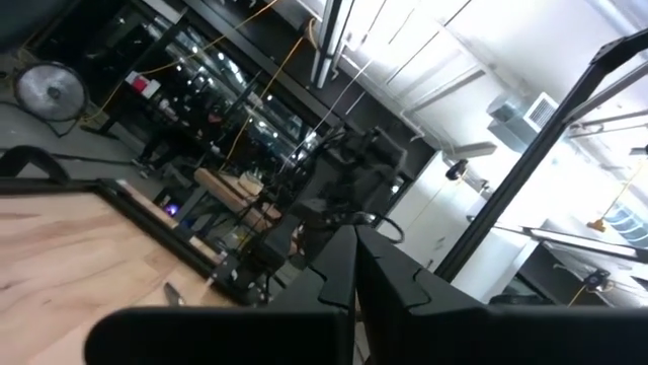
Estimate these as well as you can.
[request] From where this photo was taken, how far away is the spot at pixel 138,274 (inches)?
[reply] 24.7 inches
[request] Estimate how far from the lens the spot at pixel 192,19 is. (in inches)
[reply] 186.9 inches
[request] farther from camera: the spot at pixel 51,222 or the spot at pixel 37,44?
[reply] The spot at pixel 37,44
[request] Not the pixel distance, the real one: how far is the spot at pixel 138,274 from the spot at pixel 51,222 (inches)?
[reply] 6.7 inches
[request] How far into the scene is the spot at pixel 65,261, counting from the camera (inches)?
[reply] 20.0 inches
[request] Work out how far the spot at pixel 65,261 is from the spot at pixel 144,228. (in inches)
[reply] 12.4 inches
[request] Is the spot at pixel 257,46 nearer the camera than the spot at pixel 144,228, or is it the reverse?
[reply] The spot at pixel 144,228
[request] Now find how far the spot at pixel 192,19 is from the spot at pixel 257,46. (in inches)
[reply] 39.3 inches
